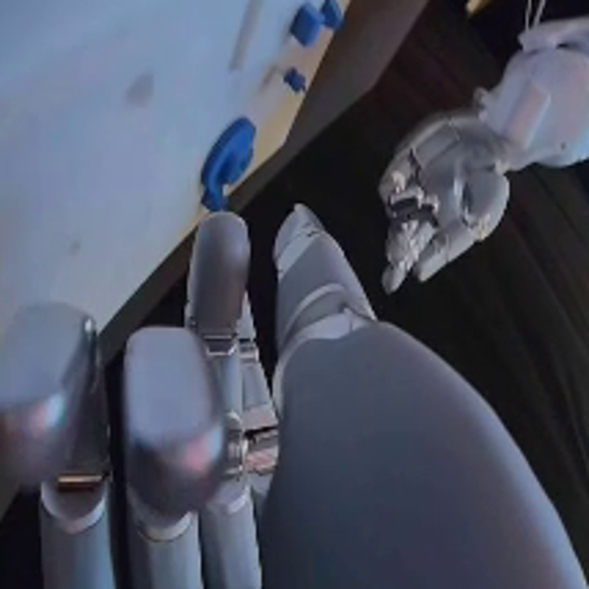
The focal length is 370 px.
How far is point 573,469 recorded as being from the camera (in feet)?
4.040

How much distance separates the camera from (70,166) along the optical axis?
0.156 meters

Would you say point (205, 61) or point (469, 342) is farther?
point (469, 342)

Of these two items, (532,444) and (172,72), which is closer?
(172,72)

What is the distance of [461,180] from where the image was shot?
33.6 cm

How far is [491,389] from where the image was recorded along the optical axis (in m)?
1.087

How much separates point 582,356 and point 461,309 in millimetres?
1035

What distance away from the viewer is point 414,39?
1536 millimetres

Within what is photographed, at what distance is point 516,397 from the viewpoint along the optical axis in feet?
3.750

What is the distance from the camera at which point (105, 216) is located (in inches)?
8.36

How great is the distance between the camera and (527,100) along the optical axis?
0.281 meters

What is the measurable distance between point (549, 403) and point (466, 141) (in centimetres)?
133.2

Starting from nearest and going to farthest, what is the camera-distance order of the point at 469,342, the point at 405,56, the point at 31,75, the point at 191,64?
the point at 31,75 → the point at 191,64 → the point at 469,342 → the point at 405,56

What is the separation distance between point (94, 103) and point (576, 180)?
10.625 feet

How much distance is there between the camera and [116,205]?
217 millimetres

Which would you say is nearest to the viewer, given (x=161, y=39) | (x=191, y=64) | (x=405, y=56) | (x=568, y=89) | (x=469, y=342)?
(x=161, y=39)

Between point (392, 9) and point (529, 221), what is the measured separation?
1490 mm

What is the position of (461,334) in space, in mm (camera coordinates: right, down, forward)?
(520, 90, 1086)

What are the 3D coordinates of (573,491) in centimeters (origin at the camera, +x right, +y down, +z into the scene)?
(119.2, 63.1, 119.5)

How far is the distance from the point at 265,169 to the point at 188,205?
212 mm

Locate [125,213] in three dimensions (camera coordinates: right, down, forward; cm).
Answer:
(-11.2, -4.5, 23.4)

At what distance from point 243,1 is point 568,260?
223.4 cm

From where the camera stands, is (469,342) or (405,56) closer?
(469,342)
